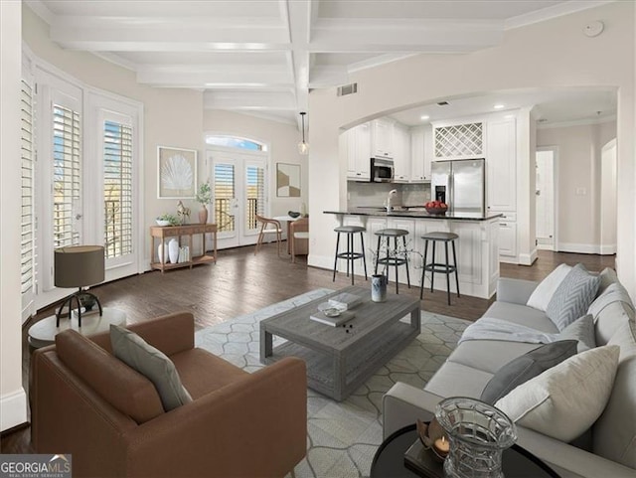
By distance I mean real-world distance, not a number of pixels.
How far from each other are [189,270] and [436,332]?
168 inches

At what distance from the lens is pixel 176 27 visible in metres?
3.98

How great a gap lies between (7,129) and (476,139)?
7164 millimetres

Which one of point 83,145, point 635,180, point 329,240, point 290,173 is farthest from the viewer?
point 290,173

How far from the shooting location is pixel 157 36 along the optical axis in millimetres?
4051

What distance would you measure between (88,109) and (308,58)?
299cm

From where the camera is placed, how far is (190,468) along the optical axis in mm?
1060

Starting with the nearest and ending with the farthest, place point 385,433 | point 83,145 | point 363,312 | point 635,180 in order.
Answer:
point 385,433
point 363,312
point 635,180
point 83,145

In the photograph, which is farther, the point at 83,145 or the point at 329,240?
the point at 329,240

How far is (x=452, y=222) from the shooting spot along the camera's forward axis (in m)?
4.68

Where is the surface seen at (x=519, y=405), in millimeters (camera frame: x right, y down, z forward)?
(600, 498, 1070)

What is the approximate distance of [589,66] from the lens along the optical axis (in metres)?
3.62

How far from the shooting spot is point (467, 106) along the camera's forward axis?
643 centimetres

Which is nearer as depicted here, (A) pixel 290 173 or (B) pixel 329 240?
(B) pixel 329 240

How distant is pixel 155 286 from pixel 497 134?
6501mm

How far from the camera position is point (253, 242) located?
9.10 m

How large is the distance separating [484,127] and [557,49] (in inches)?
127

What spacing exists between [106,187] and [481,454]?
5.67 m

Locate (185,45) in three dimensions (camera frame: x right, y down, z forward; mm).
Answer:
(-1520, -2220, 4113)

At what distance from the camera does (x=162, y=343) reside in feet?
6.31

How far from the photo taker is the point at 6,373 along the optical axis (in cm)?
193

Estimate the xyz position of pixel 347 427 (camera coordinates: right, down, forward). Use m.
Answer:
(0.16, 1.03, 1.96)

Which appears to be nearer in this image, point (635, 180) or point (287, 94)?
point (635, 180)
